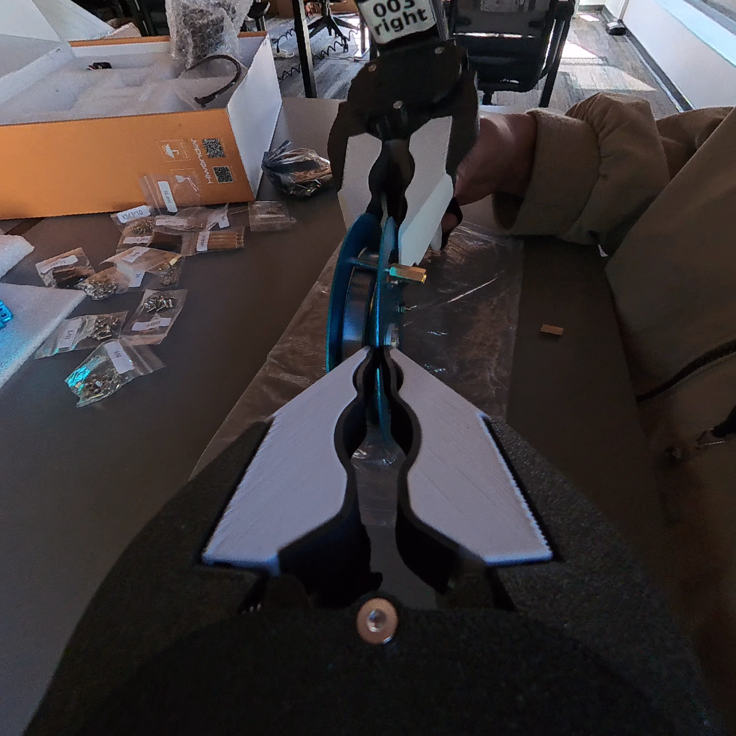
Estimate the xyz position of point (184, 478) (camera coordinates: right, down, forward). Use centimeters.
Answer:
(-10.8, 6.6, 22.1)

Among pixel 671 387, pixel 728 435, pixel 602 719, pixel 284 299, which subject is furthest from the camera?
pixel 284 299

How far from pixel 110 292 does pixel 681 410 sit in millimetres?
446

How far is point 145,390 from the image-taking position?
264 millimetres

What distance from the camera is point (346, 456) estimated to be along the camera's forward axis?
0.274 ft

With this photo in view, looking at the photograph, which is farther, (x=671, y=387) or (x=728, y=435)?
(x=671, y=387)

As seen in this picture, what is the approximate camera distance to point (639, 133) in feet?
0.932

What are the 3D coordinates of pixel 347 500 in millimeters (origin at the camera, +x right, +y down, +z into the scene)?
(-4, 27, 73)

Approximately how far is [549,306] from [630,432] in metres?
0.119

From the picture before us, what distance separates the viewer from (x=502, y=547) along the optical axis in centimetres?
6.3

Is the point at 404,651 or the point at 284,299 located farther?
the point at 284,299

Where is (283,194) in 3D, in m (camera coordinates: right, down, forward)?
(-0.094, -0.197, 0.433)

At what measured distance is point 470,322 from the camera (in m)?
0.290

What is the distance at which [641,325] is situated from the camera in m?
0.271

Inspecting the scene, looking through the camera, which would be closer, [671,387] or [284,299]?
[671,387]

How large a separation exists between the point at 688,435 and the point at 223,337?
327 millimetres

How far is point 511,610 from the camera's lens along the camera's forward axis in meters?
0.055

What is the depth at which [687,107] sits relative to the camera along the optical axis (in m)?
2.493

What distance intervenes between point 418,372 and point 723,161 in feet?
0.892

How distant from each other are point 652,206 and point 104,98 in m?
0.587

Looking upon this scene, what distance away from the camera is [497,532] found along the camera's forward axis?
6.5cm

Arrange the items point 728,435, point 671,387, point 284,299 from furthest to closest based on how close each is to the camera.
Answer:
point 284,299, point 671,387, point 728,435

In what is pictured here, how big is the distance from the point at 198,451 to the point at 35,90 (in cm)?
56.5
